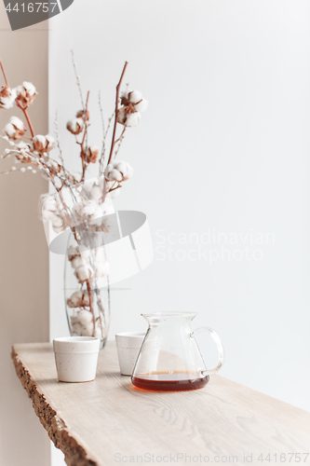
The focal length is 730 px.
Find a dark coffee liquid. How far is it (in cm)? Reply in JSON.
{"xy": [168, 381], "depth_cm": 105.7}
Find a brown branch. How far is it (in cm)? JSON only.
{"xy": [116, 112], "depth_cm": 138.8}
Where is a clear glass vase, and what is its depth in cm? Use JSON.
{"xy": [87, 291], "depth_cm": 141.4}
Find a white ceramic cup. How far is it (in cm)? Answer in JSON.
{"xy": [76, 358], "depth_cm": 112.9}
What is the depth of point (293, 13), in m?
1.899
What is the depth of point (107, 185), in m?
1.392
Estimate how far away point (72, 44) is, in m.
1.639
